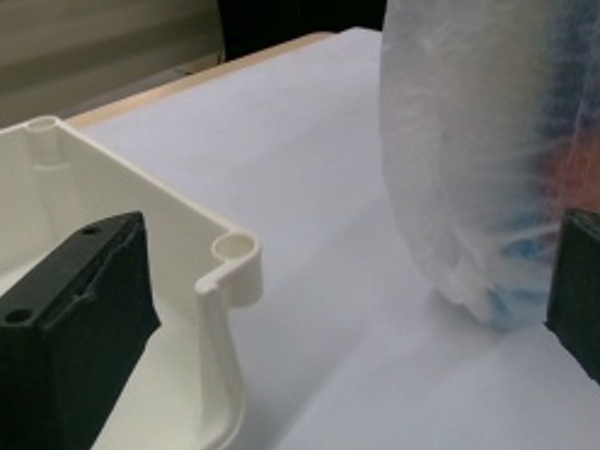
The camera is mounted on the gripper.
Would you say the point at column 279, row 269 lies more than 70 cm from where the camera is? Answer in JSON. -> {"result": false}
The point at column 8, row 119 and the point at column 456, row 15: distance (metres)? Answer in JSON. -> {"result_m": 1.613}
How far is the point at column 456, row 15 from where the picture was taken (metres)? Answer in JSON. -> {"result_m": 0.162}
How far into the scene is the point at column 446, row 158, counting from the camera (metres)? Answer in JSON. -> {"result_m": 0.190}
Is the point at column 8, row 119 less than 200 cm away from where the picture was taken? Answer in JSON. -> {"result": true}
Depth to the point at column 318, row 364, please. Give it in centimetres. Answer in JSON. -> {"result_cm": 25.8}
